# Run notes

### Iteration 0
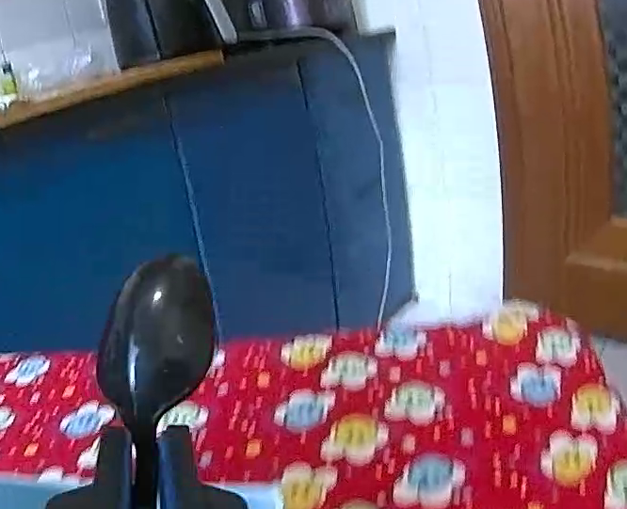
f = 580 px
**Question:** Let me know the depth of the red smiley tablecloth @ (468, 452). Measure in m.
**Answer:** approximately 0.319 m

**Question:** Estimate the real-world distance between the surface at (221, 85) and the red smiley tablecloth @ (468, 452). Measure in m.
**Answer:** approximately 0.848 m

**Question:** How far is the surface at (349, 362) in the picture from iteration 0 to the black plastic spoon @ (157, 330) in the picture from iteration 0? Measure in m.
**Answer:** approximately 0.313 m

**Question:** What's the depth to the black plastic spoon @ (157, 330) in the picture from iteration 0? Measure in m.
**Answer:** approximately 0.118 m


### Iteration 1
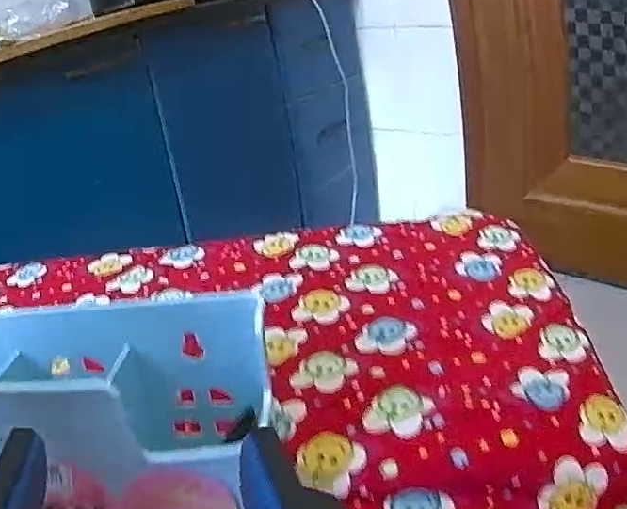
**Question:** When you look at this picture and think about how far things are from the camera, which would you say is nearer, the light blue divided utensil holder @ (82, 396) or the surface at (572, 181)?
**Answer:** the light blue divided utensil holder @ (82, 396)


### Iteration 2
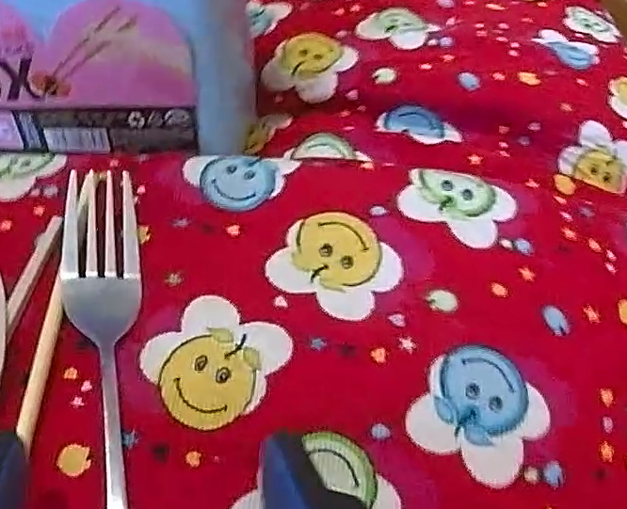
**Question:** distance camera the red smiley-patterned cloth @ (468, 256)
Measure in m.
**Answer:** approximately 0.177 m

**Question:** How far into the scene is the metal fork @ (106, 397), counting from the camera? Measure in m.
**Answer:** approximately 0.137 m


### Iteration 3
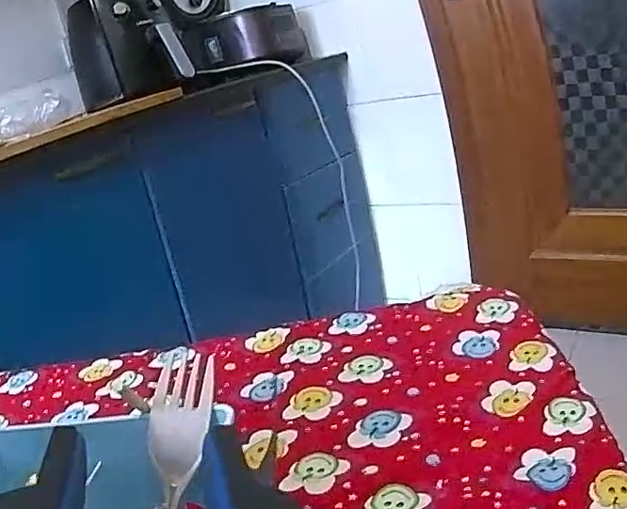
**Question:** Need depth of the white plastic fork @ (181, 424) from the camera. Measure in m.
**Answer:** approximately 0.220 m

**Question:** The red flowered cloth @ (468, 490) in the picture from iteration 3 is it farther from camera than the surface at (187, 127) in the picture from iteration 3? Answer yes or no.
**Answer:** no

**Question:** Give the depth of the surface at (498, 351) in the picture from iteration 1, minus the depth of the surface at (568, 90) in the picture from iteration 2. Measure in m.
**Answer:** 0.112 m

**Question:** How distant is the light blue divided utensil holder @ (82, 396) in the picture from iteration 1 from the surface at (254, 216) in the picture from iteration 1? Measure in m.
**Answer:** approximately 1.102 m

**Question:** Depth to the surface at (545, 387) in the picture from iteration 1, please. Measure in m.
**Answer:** approximately 0.315 m

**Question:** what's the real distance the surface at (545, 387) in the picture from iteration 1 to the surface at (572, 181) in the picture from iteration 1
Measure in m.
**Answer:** approximately 1.229 m

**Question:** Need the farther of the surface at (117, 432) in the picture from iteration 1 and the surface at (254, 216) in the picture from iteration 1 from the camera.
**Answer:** the surface at (254, 216) in the picture from iteration 1

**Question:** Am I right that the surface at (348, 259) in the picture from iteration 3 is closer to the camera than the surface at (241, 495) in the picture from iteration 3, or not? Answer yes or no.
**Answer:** no

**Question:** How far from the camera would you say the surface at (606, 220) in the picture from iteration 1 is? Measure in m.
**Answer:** approximately 1.358 m

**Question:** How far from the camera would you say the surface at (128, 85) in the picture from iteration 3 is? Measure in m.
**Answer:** approximately 1.186 m

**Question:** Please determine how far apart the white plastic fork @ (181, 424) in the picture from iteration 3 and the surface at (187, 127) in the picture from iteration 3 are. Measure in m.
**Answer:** approximately 0.939 m

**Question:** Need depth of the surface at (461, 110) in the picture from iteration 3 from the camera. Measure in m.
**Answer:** approximately 1.412 m

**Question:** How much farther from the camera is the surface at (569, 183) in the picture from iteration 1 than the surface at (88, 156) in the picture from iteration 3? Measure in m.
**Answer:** 0.502 m

